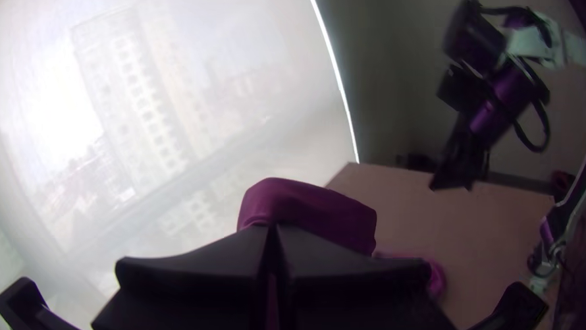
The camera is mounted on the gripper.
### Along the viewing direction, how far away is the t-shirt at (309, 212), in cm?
11.5 centimetres

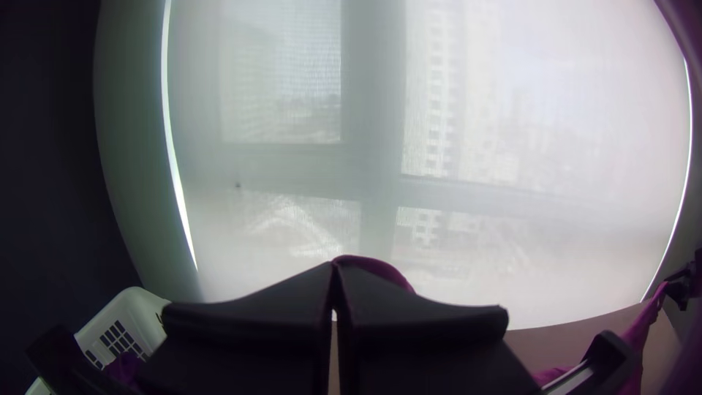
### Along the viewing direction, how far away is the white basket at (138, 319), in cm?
44.4 centimetres

